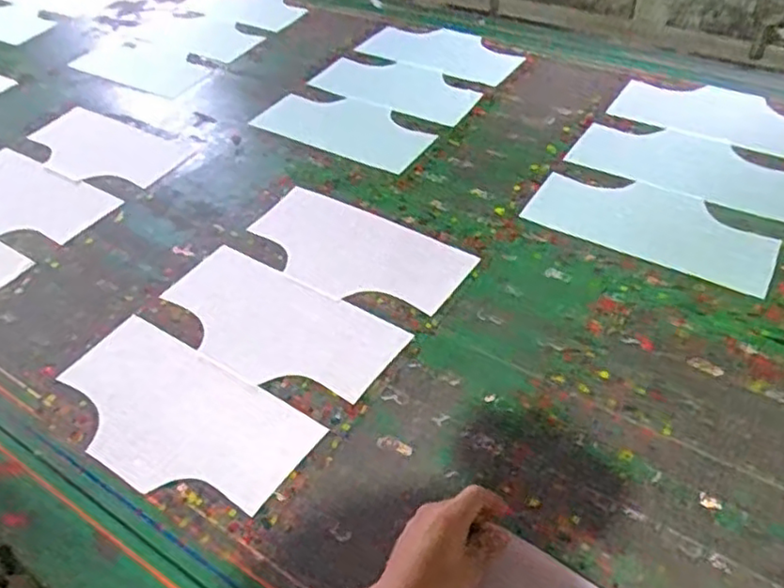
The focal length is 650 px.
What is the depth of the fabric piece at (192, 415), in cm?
69.9
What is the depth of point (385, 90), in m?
1.15
